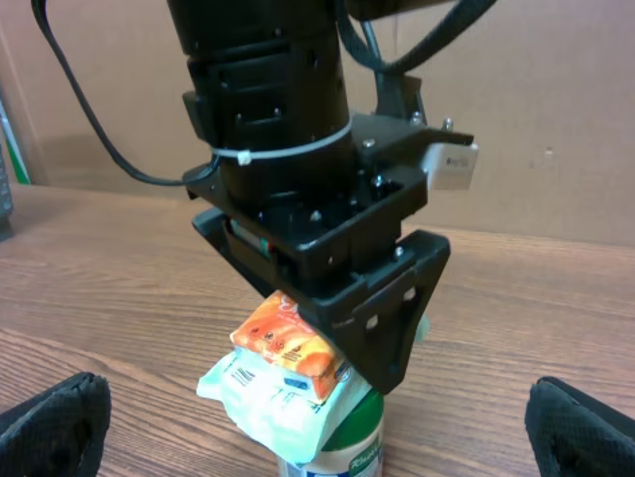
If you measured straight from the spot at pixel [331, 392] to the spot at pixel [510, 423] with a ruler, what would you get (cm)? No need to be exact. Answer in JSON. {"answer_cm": 18}
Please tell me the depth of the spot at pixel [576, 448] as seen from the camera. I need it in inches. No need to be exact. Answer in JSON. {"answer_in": 3}
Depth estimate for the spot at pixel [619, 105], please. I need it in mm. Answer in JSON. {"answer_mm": 487}
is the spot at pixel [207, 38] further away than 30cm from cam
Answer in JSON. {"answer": false}
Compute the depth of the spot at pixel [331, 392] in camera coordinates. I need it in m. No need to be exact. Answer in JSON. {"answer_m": 0.20}
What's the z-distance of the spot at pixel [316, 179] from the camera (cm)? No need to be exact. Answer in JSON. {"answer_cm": 16}
